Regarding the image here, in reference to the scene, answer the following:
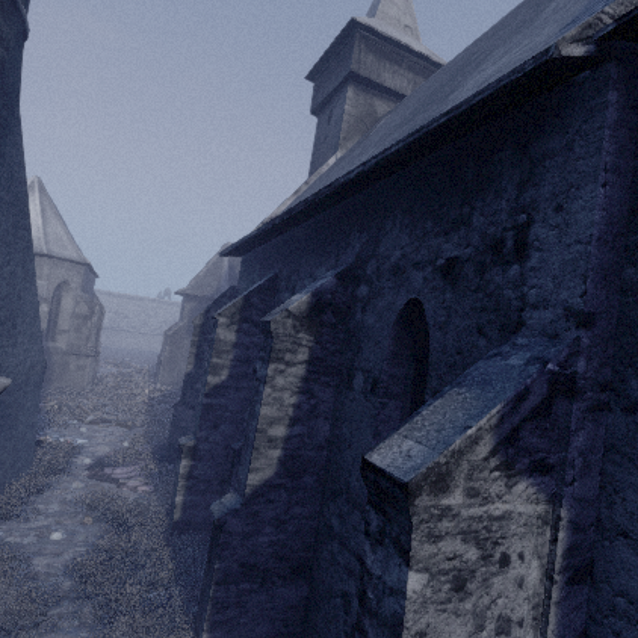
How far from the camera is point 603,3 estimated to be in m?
3.90

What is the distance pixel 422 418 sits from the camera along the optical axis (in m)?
3.52

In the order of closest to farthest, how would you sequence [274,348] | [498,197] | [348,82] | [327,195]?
[498,197], [274,348], [327,195], [348,82]

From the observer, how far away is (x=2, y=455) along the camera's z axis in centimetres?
1196

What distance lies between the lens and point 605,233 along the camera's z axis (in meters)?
3.39

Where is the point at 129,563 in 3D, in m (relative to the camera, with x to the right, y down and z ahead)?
(-3.41, 4.48, 9.28)

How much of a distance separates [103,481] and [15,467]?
2209mm

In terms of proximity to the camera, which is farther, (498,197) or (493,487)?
(498,197)

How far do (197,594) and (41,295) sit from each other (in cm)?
2397

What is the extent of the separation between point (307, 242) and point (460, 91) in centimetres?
423

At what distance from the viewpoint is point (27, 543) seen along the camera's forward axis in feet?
33.7

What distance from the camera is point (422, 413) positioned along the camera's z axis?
141 inches

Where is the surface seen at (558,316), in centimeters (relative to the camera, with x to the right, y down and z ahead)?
(185, -2, 352)

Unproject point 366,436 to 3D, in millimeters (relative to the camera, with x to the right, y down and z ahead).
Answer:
(638, 1506, 6160)

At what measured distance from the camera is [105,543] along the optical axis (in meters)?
9.97

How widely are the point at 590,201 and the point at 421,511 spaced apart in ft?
8.33

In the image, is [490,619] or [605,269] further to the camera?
[605,269]

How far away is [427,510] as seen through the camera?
2.93 metres

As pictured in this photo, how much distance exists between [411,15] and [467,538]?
66.6 ft

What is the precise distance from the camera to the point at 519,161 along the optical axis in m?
4.22

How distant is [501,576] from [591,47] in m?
3.88

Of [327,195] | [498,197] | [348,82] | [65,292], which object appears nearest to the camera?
[498,197]

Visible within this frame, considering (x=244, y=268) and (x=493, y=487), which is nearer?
(x=493, y=487)
